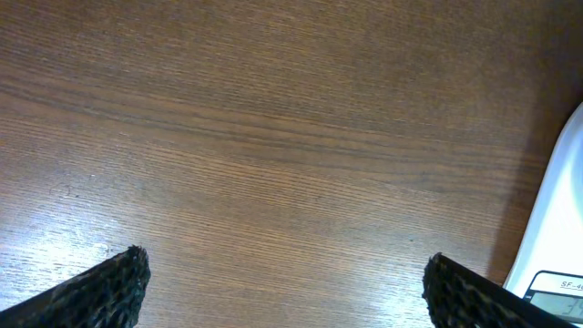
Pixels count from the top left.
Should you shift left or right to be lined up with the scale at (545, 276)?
right

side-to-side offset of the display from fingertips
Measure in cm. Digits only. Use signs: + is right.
20.4

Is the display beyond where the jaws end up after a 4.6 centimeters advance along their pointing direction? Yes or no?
Yes.

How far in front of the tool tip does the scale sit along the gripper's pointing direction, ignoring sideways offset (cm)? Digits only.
8.5

